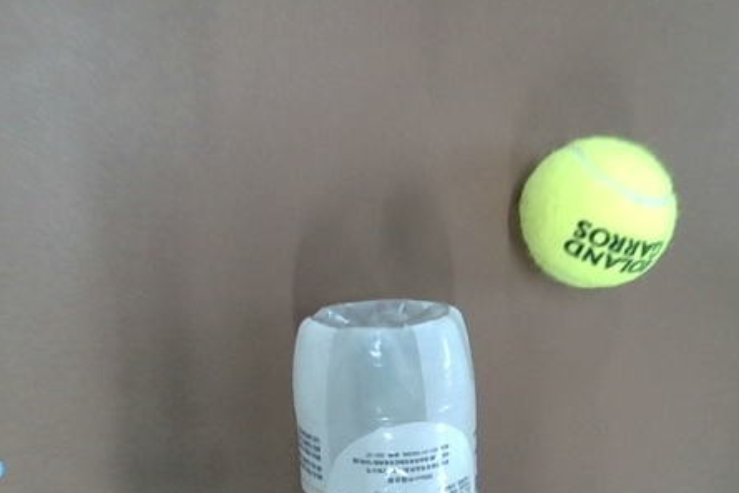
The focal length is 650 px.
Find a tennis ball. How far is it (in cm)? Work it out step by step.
Position in the image: (600, 211)
Edges: (518, 212), (676, 212)
Apparent size = 676 - 518 = 158 px
Actual size ≈ 6.7 cm
Depth = focal length * actual size / apparent size = 650 * 6.7 / 158 = 27.6 cm
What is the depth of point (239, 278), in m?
0.278
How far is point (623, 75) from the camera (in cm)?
32.8
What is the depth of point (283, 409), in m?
0.294
